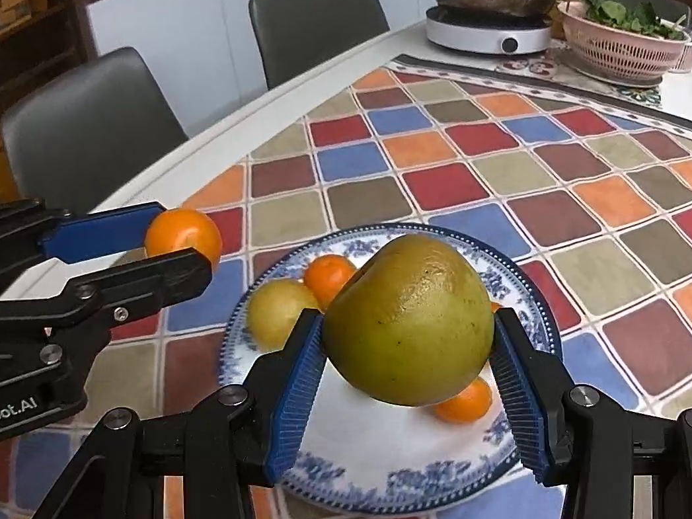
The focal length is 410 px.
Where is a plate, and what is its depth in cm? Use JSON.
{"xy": [401, 484], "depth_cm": 17.6}
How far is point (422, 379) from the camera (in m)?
0.099
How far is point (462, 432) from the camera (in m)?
0.203
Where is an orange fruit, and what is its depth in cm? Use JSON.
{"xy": [184, 237], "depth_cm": 13.6}
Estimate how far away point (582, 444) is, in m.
0.063
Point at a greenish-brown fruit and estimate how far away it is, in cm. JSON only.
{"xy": [412, 328], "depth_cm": 9.8}
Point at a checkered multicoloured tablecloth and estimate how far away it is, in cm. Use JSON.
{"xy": [632, 229], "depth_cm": 33.5}
